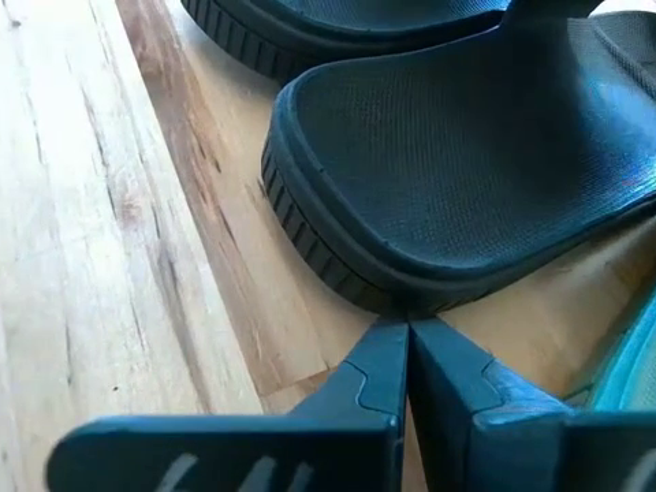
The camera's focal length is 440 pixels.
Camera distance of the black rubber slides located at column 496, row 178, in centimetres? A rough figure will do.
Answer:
About 13 cm.
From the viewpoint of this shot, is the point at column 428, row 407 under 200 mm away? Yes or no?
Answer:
Yes.
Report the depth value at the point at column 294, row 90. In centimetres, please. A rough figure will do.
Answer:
About 13 cm.
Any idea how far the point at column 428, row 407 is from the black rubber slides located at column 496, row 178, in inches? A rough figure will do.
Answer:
About 3 in.
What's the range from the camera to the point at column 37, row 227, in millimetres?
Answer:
About 115 mm.
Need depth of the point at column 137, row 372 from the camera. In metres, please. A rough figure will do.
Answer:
About 0.10 m.
